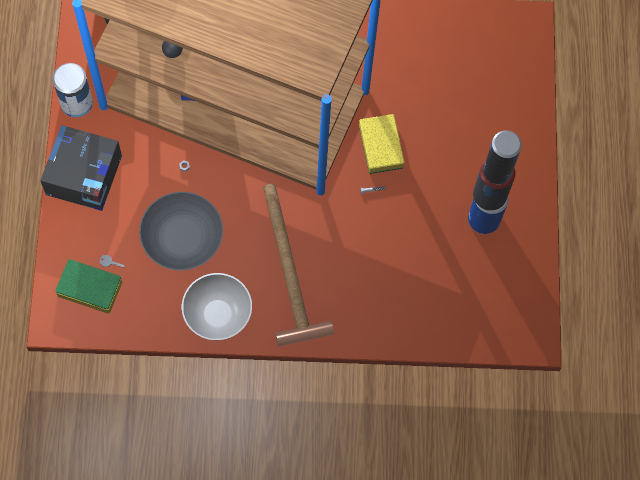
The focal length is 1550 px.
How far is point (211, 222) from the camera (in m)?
3.07
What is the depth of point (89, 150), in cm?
304.8
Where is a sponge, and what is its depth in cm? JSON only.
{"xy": [88, 286], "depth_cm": 299.9}
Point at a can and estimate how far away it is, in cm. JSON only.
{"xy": [72, 90], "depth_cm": 304.4}
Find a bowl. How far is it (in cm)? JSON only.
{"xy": [216, 306], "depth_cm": 302.3}
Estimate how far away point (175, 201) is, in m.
3.08
